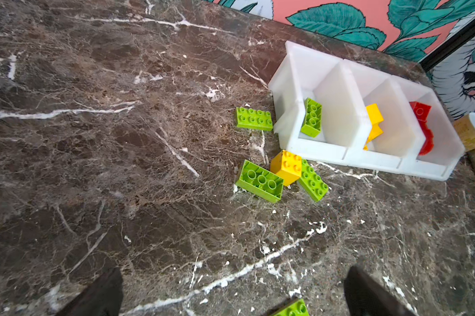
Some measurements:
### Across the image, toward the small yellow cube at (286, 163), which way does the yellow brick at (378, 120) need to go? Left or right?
Left

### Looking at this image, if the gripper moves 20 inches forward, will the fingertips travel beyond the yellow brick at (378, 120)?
Yes

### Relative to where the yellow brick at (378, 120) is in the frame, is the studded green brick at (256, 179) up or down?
Down

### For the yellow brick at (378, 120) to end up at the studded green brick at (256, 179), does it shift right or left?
Left

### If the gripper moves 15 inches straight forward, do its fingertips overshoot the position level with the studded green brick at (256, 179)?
Yes

